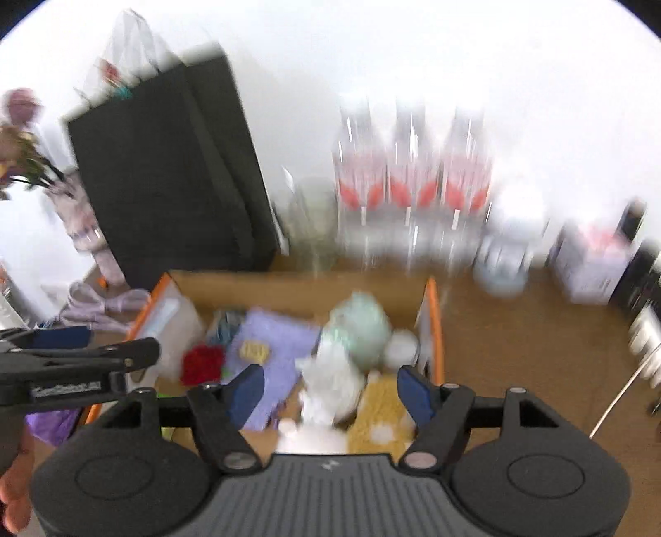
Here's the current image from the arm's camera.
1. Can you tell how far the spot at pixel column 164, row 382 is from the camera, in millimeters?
323
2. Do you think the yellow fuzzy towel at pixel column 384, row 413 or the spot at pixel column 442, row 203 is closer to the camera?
yellow fuzzy towel at pixel column 384, row 413
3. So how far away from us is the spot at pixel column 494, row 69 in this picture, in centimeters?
23.4
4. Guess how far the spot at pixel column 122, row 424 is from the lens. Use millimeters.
69
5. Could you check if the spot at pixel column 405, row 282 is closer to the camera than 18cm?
No
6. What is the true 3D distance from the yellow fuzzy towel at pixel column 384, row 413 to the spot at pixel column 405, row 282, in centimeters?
13.8
